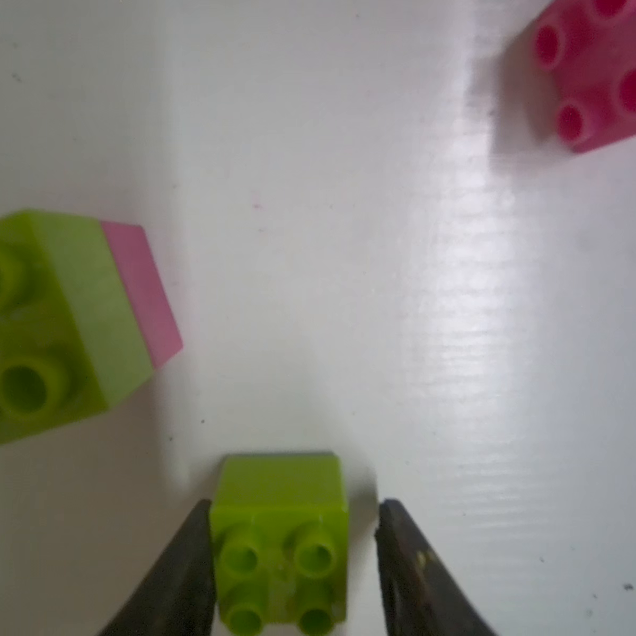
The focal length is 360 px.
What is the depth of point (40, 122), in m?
0.087
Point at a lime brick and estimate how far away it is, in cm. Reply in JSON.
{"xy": [281, 549], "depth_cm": 8.1}
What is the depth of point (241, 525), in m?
0.080
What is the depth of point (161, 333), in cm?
8.2
